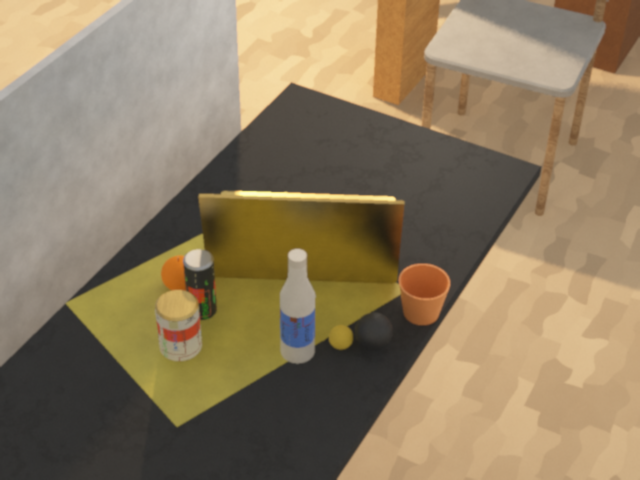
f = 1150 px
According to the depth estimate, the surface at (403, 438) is 2.84 m from the camera.
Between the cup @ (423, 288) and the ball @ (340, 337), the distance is 0.20 m.
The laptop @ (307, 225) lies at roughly 2.04 m from the camera.
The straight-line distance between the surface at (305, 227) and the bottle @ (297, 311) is 0.19 m.
